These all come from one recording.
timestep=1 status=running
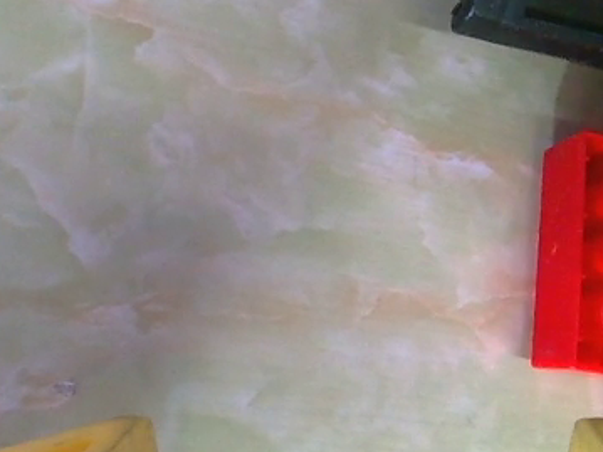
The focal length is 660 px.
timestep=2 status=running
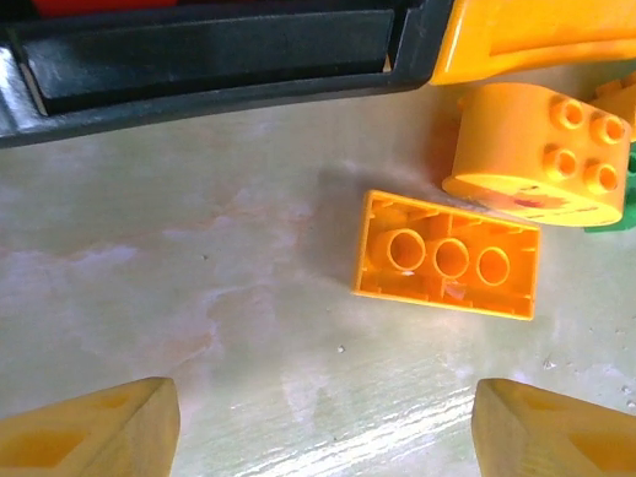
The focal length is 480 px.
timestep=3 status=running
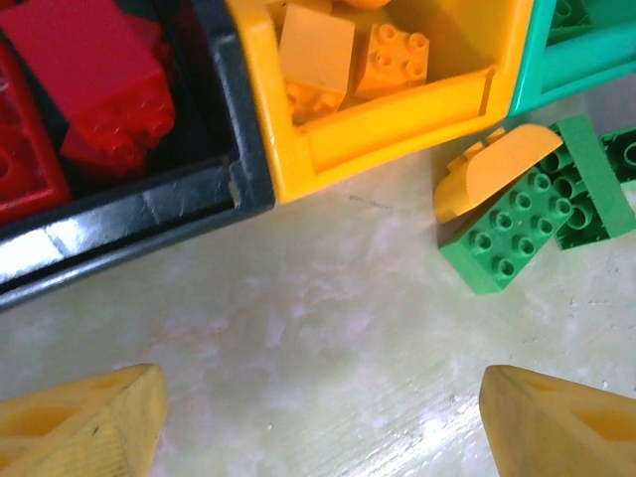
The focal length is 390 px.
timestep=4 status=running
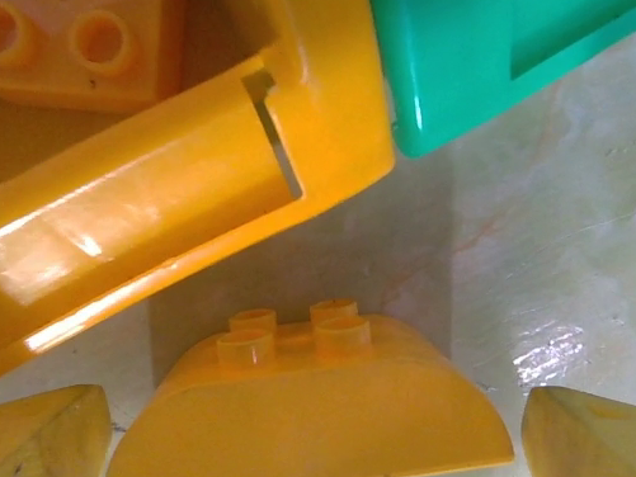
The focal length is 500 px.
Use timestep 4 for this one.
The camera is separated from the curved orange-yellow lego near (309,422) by 76 mm.
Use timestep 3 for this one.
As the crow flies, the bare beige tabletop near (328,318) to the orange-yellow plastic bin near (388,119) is 91 mm.
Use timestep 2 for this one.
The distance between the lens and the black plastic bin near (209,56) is 115 mm.
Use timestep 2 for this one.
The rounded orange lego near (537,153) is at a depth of 145 mm.
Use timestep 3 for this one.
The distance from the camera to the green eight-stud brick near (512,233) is 185 mm.
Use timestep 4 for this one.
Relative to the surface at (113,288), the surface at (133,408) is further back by 43 mm.
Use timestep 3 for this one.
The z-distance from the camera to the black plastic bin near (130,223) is 132 mm.
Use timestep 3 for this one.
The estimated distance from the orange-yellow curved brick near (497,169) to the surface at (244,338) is 137 mm.
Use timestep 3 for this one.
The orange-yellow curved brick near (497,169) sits 178 mm from the camera.
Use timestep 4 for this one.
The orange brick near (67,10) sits 78 mm from the camera.
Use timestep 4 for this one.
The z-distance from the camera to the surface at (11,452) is 66 mm.
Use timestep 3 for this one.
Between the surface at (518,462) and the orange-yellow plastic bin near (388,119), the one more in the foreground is the surface at (518,462).
